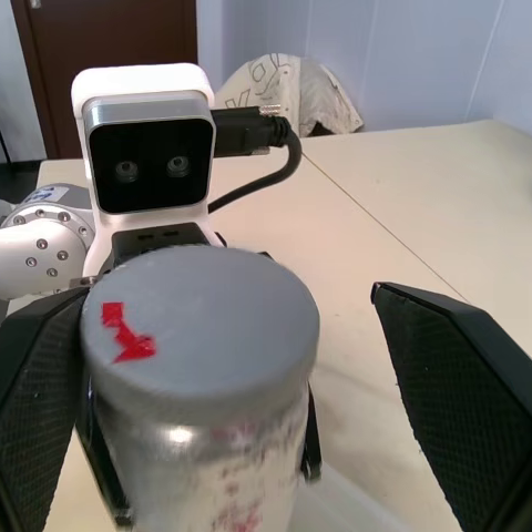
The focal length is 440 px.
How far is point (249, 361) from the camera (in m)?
0.074
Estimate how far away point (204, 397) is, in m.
0.070
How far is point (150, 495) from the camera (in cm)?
8.7
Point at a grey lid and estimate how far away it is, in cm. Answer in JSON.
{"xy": [233, 321], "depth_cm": 8.2}
